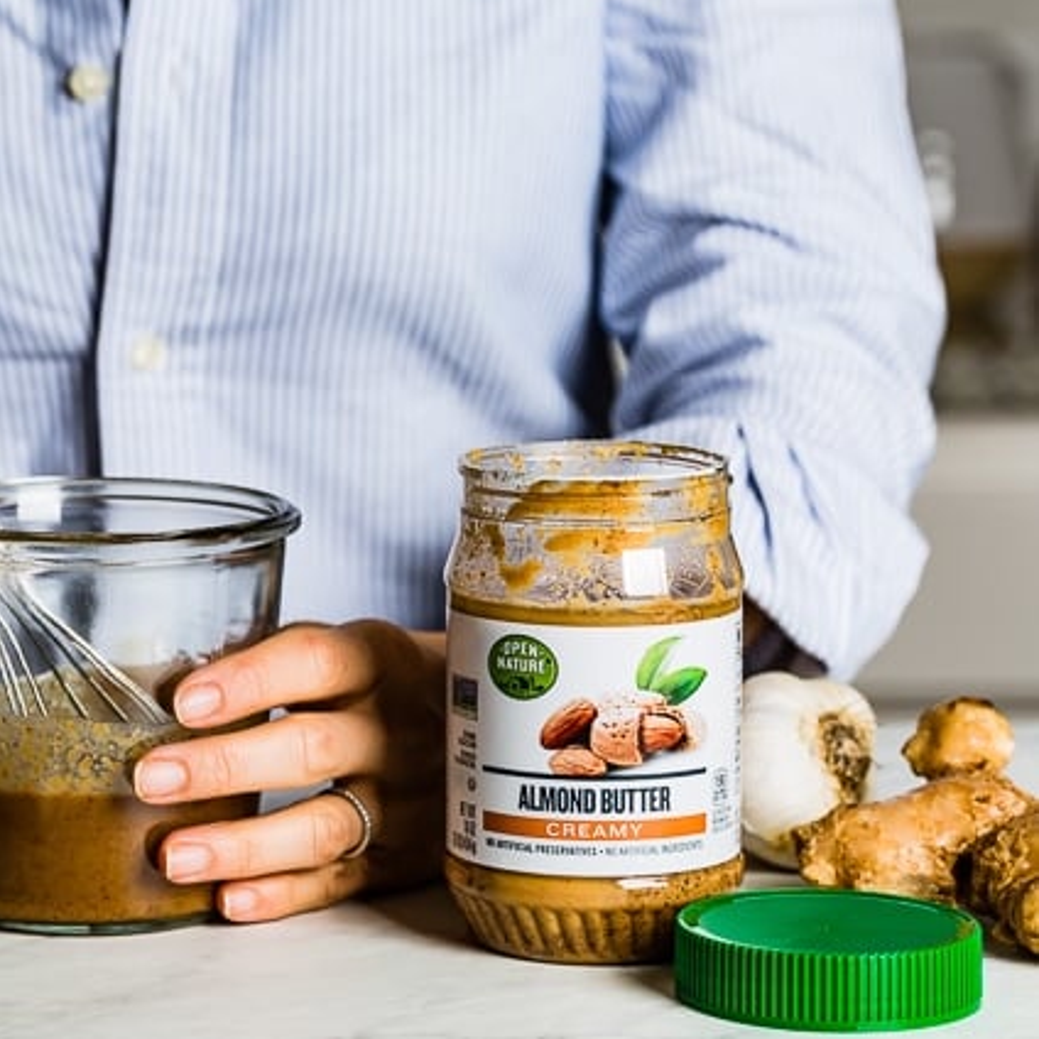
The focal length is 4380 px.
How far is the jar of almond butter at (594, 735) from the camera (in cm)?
109.3
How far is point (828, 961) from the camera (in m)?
1.069
